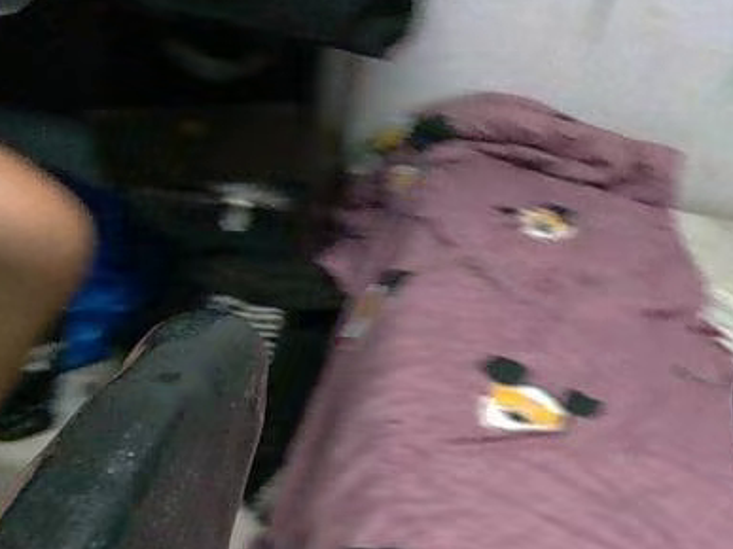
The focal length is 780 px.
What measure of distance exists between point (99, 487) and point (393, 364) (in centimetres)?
73.2

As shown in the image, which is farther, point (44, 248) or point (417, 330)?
point (417, 330)

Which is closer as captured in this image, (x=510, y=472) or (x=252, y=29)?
(x=510, y=472)

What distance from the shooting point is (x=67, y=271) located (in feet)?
2.473

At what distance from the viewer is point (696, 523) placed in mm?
610

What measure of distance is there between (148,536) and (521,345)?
0.797 meters

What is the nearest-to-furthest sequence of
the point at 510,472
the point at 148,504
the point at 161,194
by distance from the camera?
1. the point at 148,504
2. the point at 510,472
3. the point at 161,194

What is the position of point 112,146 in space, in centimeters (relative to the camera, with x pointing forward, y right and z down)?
(106.1, -32.5, -16.3)

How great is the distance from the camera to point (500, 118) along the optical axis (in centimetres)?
129.2

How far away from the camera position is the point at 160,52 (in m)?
0.993

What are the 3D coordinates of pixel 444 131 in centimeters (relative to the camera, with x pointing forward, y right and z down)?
(130.2, 13.1, -23.7)

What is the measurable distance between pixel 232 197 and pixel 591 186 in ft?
1.924

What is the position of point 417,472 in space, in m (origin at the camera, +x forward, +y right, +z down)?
(0.636, 0.043, 0.165)

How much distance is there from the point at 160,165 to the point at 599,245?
609mm

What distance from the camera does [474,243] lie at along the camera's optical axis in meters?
1.018

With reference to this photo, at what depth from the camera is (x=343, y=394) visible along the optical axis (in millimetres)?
812

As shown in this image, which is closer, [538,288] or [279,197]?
[538,288]

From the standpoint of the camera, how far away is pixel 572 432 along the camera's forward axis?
712 mm

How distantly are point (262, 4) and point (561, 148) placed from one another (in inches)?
22.78

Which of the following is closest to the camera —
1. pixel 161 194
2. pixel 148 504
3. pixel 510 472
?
pixel 148 504

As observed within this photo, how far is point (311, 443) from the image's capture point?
0.874 metres

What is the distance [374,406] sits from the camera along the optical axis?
0.732 m

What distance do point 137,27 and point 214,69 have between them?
106 mm
